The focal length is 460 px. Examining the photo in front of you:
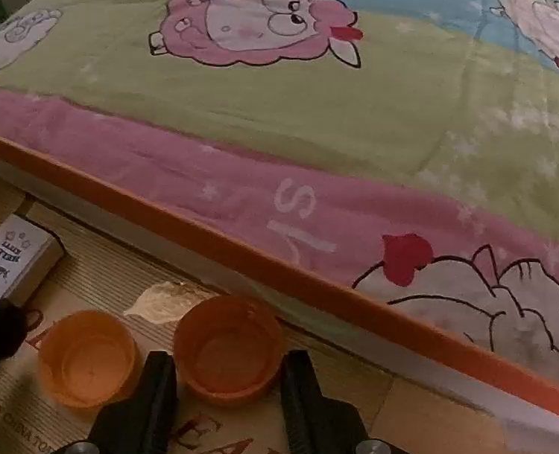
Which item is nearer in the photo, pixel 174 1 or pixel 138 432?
pixel 138 432

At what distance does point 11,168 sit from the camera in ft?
0.501

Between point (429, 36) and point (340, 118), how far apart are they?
3.52 inches

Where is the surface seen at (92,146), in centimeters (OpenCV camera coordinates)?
(-7.9, -3.5, 18.2)

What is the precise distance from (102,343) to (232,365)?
0.039 meters

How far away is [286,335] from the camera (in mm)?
134

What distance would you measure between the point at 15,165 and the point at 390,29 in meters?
0.196

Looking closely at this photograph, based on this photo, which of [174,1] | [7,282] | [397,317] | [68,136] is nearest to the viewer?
[397,317]

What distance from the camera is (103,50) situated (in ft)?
0.735

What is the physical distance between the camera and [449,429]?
117 mm

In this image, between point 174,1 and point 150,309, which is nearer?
point 150,309

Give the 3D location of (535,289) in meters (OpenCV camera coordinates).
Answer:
(0.092, 0.021, 0.145)

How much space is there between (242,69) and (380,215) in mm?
100

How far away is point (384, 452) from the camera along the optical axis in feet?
0.255

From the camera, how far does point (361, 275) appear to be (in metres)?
0.148

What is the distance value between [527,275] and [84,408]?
15.2 centimetres

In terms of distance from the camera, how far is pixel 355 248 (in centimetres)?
15.4

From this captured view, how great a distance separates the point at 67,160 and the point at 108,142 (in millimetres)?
19

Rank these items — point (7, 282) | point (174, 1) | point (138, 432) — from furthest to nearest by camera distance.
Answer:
1. point (174, 1)
2. point (7, 282)
3. point (138, 432)

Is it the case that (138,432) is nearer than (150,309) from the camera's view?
Yes

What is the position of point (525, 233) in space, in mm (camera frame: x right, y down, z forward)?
(94, 2, 158)

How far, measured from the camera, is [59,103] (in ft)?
0.653

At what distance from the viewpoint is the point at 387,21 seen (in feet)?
0.768
